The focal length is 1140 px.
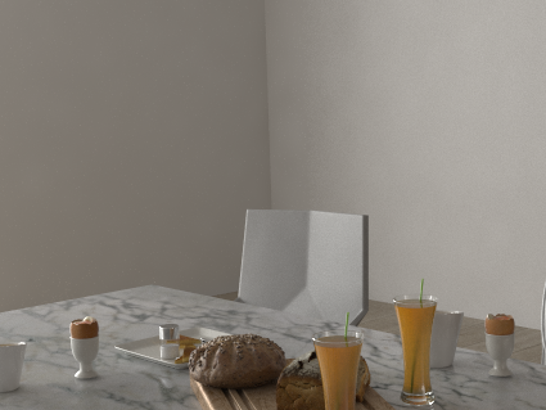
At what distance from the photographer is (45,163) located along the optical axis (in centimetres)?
496

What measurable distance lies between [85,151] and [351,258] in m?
2.51

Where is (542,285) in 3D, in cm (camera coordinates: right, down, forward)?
(110, 33, 466)

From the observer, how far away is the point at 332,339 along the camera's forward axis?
156 centimetres

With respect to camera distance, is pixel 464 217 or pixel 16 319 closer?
pixel 16 319

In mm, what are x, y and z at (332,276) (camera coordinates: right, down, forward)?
(149, 181, 2881)

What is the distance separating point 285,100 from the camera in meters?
5.70

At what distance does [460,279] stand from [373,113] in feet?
2.86

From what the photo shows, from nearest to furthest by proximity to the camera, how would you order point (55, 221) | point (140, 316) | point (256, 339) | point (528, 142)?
1. point (256, 339)
2. point (140, 316)
3. point (528, 142)
4. point (55, 221)

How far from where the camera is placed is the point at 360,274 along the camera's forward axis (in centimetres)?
282

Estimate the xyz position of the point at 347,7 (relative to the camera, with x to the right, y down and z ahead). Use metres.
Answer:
(0.35, -0.93, 5.31)

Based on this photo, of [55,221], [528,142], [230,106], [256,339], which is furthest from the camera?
[230,106]

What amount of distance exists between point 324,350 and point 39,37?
3.66m

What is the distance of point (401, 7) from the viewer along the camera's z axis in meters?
5.06

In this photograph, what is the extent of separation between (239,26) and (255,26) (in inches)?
4.0

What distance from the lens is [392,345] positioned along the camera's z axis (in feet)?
7.09

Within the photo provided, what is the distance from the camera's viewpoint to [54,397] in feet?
6.19

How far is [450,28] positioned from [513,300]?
3.88ft

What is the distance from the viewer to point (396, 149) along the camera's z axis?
17.0ft

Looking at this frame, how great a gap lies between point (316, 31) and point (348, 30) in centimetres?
22

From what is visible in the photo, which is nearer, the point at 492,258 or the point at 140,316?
the point at 140,316

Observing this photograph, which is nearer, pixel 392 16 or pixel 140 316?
pixel 140 316

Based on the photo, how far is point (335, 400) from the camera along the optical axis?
1538 mm
